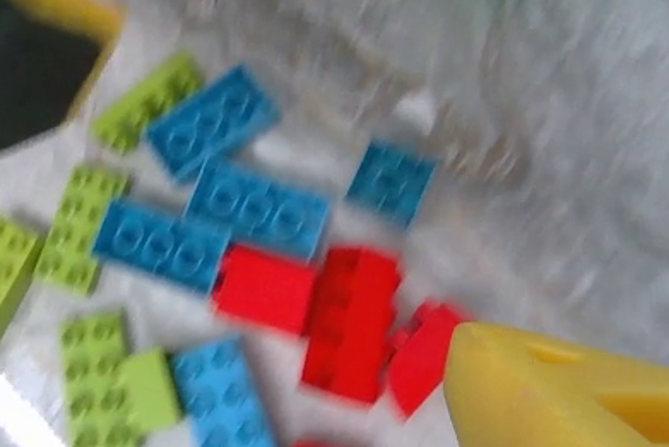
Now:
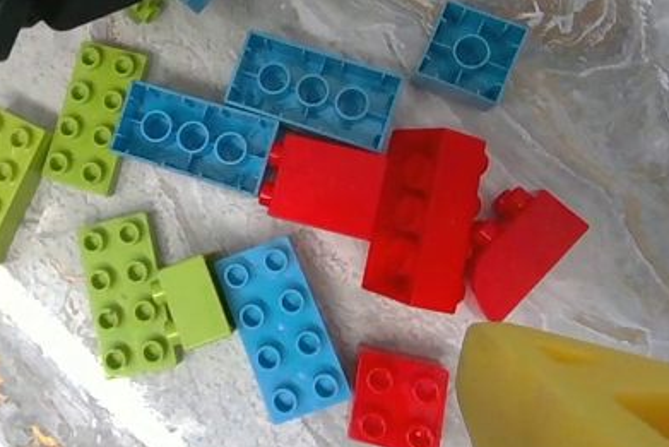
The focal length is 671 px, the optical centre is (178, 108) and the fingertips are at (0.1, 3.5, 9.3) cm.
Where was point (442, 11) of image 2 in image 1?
[367, 147]
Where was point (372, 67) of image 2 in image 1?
[308, 192]
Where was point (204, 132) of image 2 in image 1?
[167, 244]
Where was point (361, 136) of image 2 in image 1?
[295, 249]
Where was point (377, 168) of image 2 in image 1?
[307, 277]
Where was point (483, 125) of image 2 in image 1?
[406, 245]
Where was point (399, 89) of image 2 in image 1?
[328, 211]
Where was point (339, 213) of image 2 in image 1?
[274, 314]
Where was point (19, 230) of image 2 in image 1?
[10, 324]
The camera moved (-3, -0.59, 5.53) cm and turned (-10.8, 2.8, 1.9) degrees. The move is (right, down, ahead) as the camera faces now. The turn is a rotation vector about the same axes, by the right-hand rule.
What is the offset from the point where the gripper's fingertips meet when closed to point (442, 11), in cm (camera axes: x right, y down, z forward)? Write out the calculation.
In image 1: (367, 147)
Lens distortion: small
Without the rotation = (367, 147) rotated by (10.8, -2.8, -1.9) degrees = (332, 15)
Disparity in x = 332 - 442 = -110 px
Pixels from centre = 332 - 178 = 154 px
Depth = (focal length * move right - pixels from centre * move ahead) / disparity = (671 * (-3) - 154 * 5.53) / (-110) = (-2013 - 851.62) / (-110) = -2864.62 / (-110) = 26.0 cm
Right of the camera = (x - centre x) * depth / focal length = (442 - 178) * 26.0 / 671 = 10.2 cm
Down from the camera = (y - centre y) * depth / focal length = (11 - 108) * 26.0 / 671 = -3.8 cm
Offset = (right, down, depth) - fingertips = (10.2, -3.8, 26.0) - (0.1, 3.5, 9.3) = (10.1, -7.3, 16.7) cm
If I closed now, would that point be between the fingertips? no
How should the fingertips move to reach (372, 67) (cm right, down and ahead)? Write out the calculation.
In image 1: (308, 192)
Lens distortion: small
Without the rotation = (308, 192) rotated by (10.8, -2.8, -1.9) degrees = (274, 61)
Disparity in x = 274 - 372 = -98 px
Pixels from centre = 274 - 178 = 96 px
Depth = (focal length * move right - pixels from centre * move ahead) / disparity = (671 * (-3) - 96 * 5.53) / (-98) = (-2013 - 530.88) / (-98) = -2543.88 / (-98) = 26.0 cm
Right of the camera = (x - centre x) * depth / focal length = (372 - 178) * 26.0 / 671 = 7.5 cm
Down from the camera = (y - centre y) * depth / focal length = (67 - 108) * 26.0 / 671 = -1.6 cm
Offset = (right, down, depth) - fingertips = (7.5, -1.6, 26.0) - (0.1, 3.5, 9.3) = (7.4, -5.1, 16.7) cm
If I closed now, would that point be between the fingertips? no
